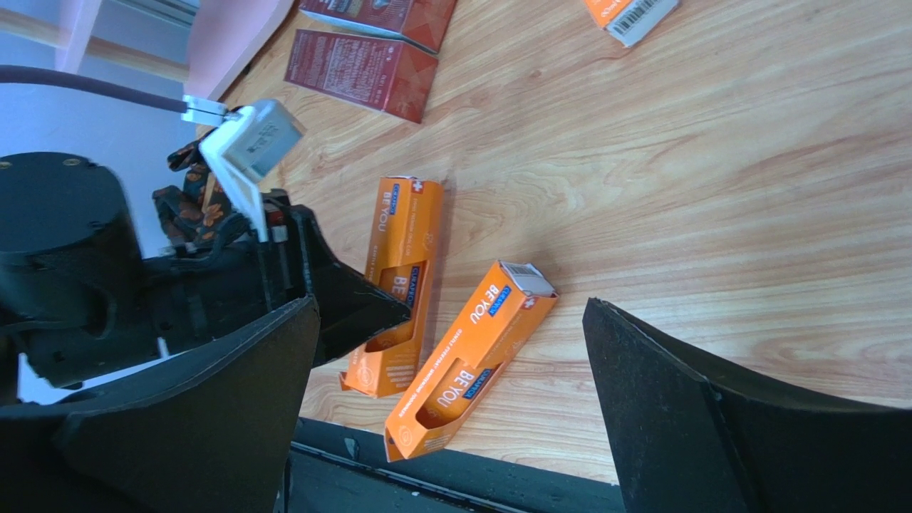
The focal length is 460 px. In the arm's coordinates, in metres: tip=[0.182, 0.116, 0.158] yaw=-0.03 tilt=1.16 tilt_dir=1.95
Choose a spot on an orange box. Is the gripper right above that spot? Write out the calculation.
Orange box: at (514, 298)
Going straight down, the gripper lands at: (633, 306)
Offset right in the image ≈ -0.055 m
Offset up in the image ≈ 0.005 m
Image right, in the arm's axes = (cos(yaw), sin(yaw)) = (cos(-0.03), sin(-0.03)) = (1.000, -0.030)
Image up, in the arm's axes = (-sin(yaw), cos(yaw)) = (0.030, 1.000)
Move = offset right × image right + offset up × image up = -0.055 × (1.000, -0.030) + 0.005 × (0.030, 1.000) = (-0.055, 0.007) m
Goal = tip + move = (0.182, 0.116) + (-0.055, 0.007) = (0.127, 0.123) m
Distance to move = √((-0.055)² + 0.007²) = 0.055 m
Lined up (within 0.02 m)? 0.055 ≥ 0.02, so no
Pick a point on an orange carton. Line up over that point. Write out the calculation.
Orange carton: at (378, 376)
Going straight down, the gripper lands at: (633, 306)
Offset right in the image ≈ -0.168 m
Offset up in the image ≈ -0.048 m
Image right, in the arm's axes = (cos(yaw), sin(yaw)) = (cos(-0.03), sin(-0.03)) = (1.000, -0.030)
Image up, in the arm's axes = (-sin(yaw), cos(yaw)) = (0.030, 1.000)
Move = offset right × image right + offset up × image up = -0.168 × (1.000, -0.030) + (-0.048) × (0.030, 1.000) = (-0.169, -0.043) m
Goal = tip + move = (0.182, 0.116) + (-0.169, -0.043) = (0.013, 0.073) m
Distance to move = √((-0.169)² + (-0.043)²) = 0.174 m
Already lined up (within 0.02 m)? 0.174 ≥ 0.02, so no
